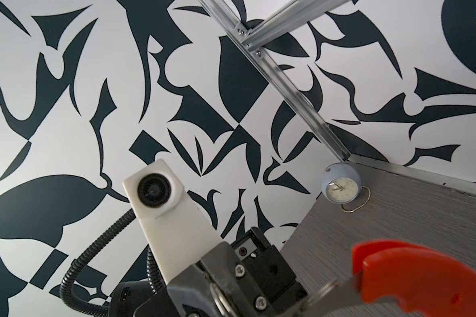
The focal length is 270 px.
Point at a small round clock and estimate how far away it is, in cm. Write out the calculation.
Pixel: (342, 184)
Opposite edges: (327, 198), (359, 176)
Span in the image = √((359 − 327)² + (198 − 176)²) = 39 px
True span ≈ 8.6 cm
Distance = focal length × true span ÷ span in the image = 270 × 8.6 ÷ 39 = 59.5 cm
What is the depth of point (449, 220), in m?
0.473
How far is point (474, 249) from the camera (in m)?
0.423
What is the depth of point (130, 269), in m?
0.700
